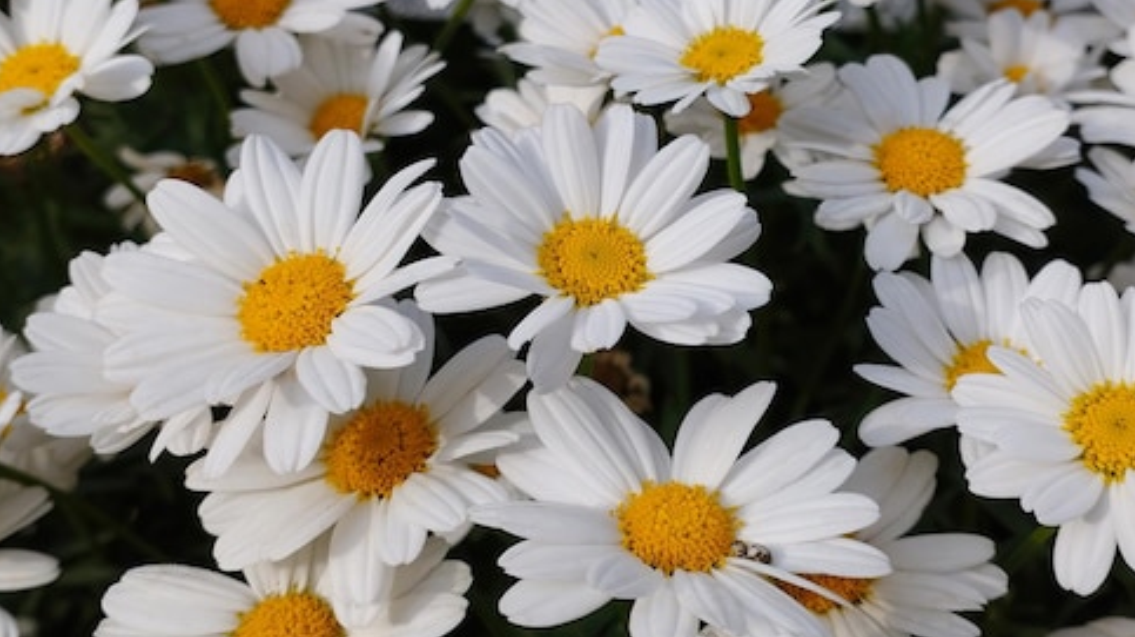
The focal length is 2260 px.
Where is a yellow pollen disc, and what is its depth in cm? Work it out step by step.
Position in the image: (677, 527)
Edges: (614, 513), (734, 539)
Apparent size = √((734 - 614)² + (539 - 513)²) = 123 px
True size ≈ 1.5 cm
Distance from the camera = focal length · true size / apparent size = 2260 · 1.5 / 123 = 27.6 cm
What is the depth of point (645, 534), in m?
0.284
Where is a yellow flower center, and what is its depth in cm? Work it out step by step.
Position in the image: (294, 304)
Edges: (243, 337), (344, 269)
Apparent size = √((344 - 243)² + (337 - 269)²) = 122 px
True size ≈ 1.6 cm
Distance from the camera = focal length · true size / apparent size = 2260 · 1.6 / 122 = 29.6 cm
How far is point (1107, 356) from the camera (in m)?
0.304
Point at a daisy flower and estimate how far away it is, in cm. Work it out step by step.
Position in the image: (675, 515)
Edges: (478, 511), (872, 520)
Apparent size = √((872 - 478)² + (520 - 511)²) = 394 px
True size ≈ 5.0 cm
Distance from the camera = focal length · true size / apparent size = 2260 · 5.0 / 394 = 28.7 cm
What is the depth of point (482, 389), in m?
0.296
